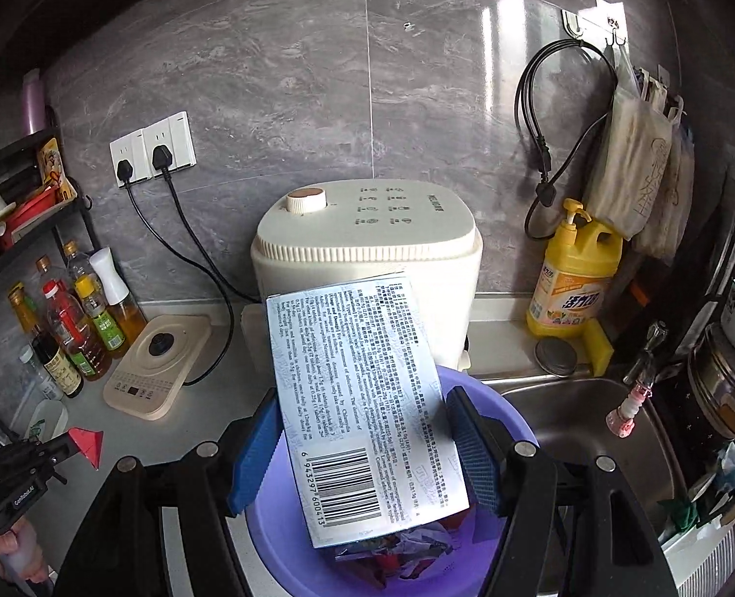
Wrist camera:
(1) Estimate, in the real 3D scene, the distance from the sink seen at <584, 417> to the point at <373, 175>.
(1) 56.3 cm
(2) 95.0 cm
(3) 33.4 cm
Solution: (1)
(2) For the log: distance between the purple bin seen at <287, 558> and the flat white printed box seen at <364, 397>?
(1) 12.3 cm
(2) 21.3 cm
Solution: (1)
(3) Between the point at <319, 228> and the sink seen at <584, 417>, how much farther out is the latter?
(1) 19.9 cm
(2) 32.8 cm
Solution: (1)
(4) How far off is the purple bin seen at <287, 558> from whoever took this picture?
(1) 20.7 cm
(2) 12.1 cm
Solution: (2)
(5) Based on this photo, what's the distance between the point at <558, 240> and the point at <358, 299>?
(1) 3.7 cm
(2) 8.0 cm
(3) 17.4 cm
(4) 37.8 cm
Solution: (4)
